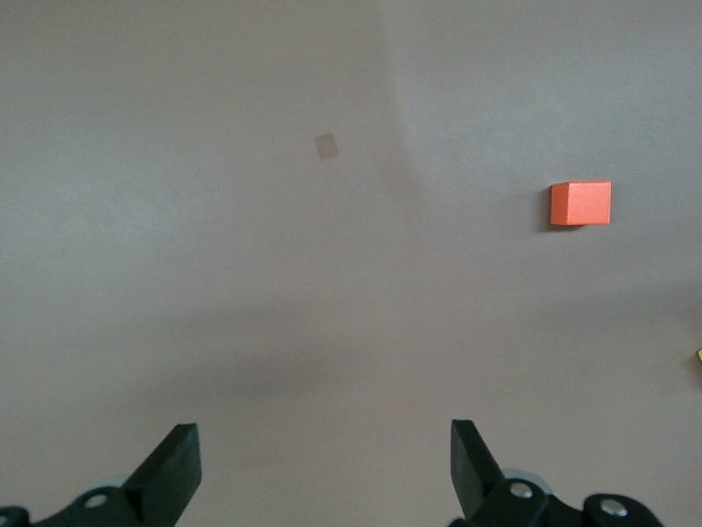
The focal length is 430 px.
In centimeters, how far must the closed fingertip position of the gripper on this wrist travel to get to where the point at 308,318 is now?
40.0

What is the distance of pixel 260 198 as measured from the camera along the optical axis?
54.5 cm

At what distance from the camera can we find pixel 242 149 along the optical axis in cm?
53.9

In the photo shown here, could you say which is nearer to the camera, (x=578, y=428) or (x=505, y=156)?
(x=505, y=156)

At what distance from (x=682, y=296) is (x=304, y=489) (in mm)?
561

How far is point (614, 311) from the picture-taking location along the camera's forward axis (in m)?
0.541

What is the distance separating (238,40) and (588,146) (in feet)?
1.480

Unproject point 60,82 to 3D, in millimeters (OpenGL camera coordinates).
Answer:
(-375, 237, -538)

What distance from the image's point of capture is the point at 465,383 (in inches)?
22.12

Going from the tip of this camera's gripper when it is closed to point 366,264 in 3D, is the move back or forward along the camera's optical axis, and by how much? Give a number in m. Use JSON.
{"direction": "forward", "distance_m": 0.385}

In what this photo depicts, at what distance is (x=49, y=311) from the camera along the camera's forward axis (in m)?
0.578

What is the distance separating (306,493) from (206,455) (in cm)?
15.0

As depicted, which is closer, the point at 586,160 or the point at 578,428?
the point at 586,160

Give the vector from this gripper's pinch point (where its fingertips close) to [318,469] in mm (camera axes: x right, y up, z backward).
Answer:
(-39, -216, -422)

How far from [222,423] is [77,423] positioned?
21.0 cm

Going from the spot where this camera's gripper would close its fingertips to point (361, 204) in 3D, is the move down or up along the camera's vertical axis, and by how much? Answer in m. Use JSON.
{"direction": "up", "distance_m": 0.143}

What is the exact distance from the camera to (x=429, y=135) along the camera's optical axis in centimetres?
52.6

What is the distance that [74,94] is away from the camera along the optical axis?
540 mm

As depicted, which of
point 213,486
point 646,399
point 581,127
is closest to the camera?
point 581,127

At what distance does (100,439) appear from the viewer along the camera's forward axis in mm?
597

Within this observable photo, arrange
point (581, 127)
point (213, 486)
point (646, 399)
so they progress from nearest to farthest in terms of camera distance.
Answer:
point (581, 127)
point (646, 399)
point (213, 486)

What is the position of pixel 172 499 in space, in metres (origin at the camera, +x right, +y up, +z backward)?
(-0.055, -0.070, -0.129)

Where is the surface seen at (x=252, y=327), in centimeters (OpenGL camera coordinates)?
(-13.6, -7.9, -56.7)

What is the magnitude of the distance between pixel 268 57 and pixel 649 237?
526 mm

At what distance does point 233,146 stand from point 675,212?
559 mm

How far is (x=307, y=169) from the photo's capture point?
21.18 inches

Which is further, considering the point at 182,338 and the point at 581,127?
the point at 182,338
